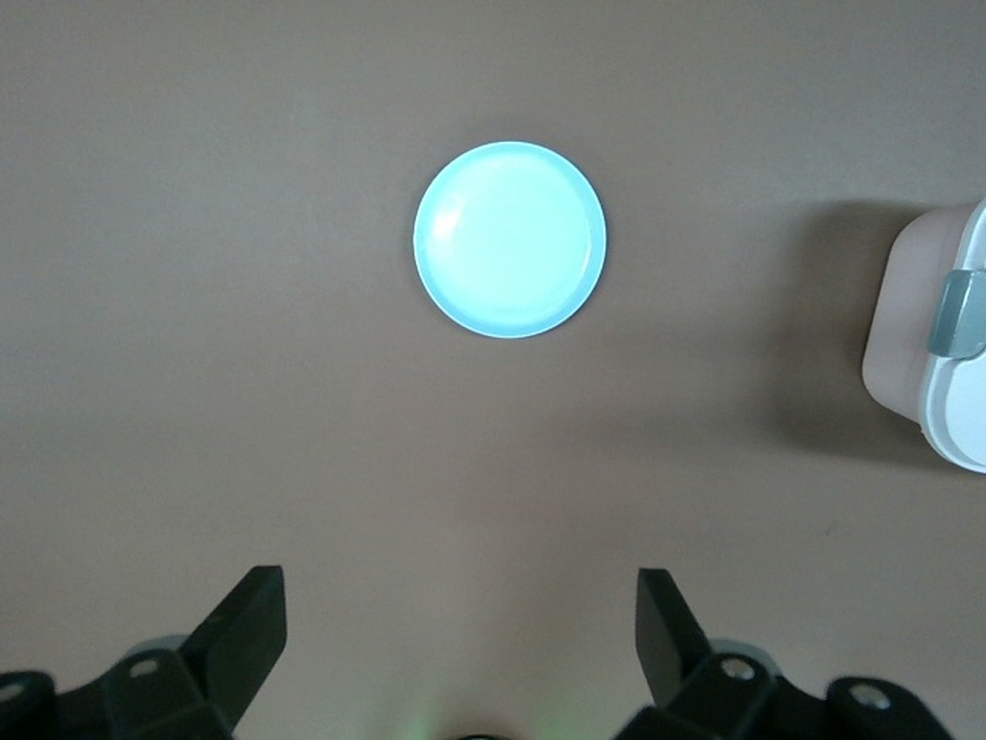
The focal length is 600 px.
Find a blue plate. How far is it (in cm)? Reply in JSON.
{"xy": [509, 224], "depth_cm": 57.9}
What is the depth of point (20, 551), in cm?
66.4
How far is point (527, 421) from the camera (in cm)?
62.4
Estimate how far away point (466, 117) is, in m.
0.569
